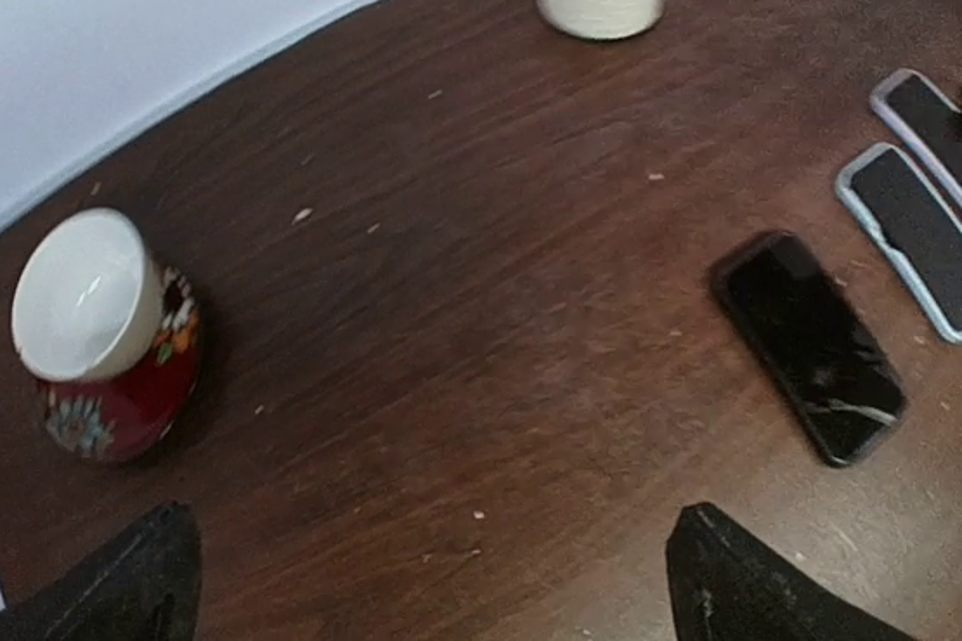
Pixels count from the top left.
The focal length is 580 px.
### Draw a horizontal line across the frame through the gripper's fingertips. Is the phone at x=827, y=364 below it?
no

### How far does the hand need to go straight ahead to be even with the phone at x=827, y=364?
~182 millimeters

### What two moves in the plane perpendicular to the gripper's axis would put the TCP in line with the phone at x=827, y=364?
245 millimeters to the right and 106 millimeters down

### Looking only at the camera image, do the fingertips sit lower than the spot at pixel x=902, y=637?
no

